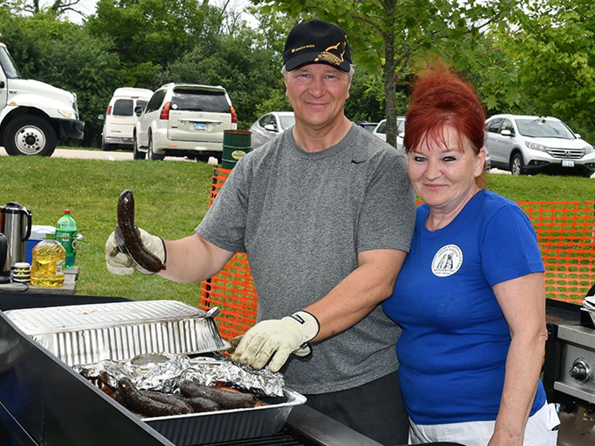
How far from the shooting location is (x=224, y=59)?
34747 mm

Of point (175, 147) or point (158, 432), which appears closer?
point (158, 432)

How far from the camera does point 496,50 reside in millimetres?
8156

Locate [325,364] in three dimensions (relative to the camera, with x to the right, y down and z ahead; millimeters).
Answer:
(97, 494, 2743)

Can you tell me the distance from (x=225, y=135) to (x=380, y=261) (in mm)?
3848

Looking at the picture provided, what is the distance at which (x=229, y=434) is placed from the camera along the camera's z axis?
206cm

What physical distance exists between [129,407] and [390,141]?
20.5 ft

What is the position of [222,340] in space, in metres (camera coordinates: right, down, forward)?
(-0.27, 0.42, 2.83)

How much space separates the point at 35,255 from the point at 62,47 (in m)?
28.3

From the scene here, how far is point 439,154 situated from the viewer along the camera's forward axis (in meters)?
2.43

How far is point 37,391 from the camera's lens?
2201 millimetres

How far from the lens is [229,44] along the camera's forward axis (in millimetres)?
34812

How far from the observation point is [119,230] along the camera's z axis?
269cm

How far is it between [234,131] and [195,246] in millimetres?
3275

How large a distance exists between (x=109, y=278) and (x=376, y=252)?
6.20 m

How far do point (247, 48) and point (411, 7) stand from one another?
28.4 meters

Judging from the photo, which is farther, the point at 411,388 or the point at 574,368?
the point at 574,368

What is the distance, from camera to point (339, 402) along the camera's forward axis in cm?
276

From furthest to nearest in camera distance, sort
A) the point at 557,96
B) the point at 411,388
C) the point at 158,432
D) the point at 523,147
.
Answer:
1. the point at 523,147
2. the point at 557,96
3. the point at 411,388
4. the point at 158,432

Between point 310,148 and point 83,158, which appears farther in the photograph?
point 83,158

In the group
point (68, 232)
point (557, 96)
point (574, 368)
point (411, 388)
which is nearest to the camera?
point (411, 388)

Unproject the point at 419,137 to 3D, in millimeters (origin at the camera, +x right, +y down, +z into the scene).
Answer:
(378, -267, 2458)

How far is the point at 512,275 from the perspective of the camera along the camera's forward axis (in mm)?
2251
